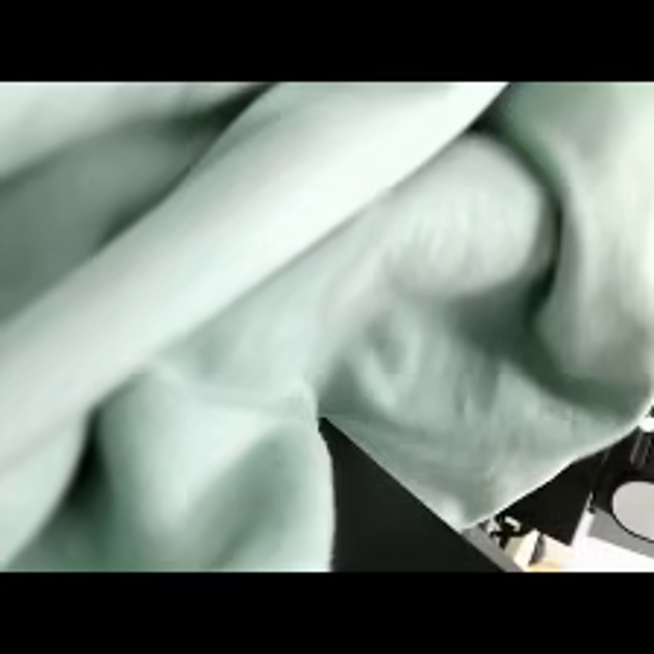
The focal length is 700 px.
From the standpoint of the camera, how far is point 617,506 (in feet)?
1.908

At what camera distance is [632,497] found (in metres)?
0.576

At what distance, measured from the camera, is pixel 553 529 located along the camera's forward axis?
0.626 metres

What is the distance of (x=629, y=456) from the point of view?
0.586 metres
